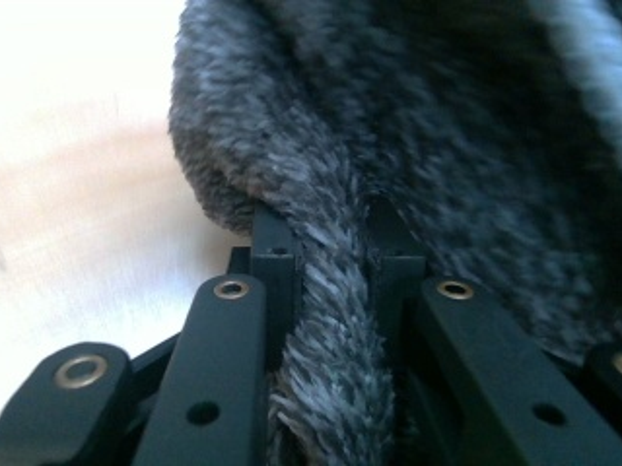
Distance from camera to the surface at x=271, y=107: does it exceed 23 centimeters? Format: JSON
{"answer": false}
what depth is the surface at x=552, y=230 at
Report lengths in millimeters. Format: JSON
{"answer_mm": 88}
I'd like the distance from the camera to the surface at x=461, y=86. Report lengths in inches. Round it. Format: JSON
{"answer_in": 3}
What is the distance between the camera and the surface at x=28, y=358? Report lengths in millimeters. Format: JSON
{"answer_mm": 120}
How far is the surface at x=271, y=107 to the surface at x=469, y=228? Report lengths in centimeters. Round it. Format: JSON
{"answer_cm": 5}
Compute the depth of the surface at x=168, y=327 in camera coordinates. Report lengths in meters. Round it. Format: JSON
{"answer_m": 0.13}
